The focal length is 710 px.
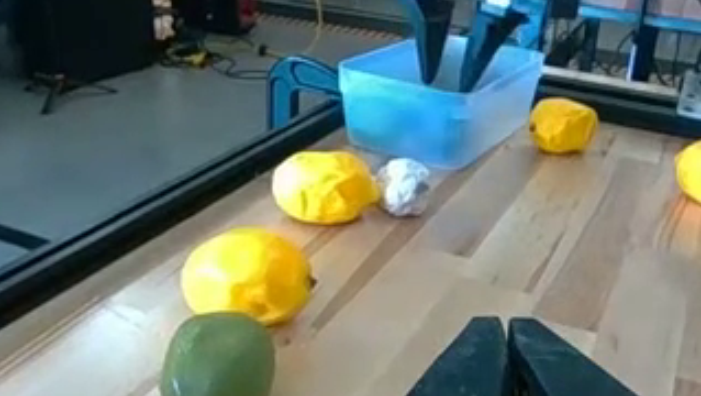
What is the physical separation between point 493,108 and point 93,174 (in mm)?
2314

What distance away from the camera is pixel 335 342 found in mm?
368

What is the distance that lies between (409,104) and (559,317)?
244mm

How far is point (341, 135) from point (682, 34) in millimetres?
1258

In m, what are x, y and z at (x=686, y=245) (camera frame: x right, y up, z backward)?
(0.233, -0.032, -0.466)

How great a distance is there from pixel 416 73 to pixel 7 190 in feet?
7.183

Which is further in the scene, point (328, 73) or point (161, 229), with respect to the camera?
point (328, 73)

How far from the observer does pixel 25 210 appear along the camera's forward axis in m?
2.427

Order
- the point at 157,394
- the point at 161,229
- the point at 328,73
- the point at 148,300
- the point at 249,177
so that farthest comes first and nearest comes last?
the point at 328,73, the point at 249,177, the point at 161,229, the point at 148,300, the point at 157,394

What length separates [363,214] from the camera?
500 mm

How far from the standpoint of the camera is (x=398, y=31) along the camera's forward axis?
185.32 inches

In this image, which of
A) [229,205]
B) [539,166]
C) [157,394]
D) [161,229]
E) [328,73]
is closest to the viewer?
[157,394]

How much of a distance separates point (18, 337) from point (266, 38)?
168.41 inches

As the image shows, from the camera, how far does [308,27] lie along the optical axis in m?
4.791

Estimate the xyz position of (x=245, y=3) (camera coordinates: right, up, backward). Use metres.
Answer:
(-0.615, 1.165, -4.461)

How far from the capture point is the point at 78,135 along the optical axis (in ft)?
9.954

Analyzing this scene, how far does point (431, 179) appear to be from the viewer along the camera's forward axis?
1.844 ft

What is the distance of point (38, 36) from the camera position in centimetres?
352.5

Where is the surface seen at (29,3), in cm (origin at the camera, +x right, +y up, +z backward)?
(-143.9, 87.9, -348.7)

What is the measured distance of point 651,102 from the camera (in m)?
0.716

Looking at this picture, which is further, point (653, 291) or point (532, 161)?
point (532, 161)

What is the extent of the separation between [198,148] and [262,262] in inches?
104.32

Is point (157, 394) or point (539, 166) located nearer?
point (157, 394)
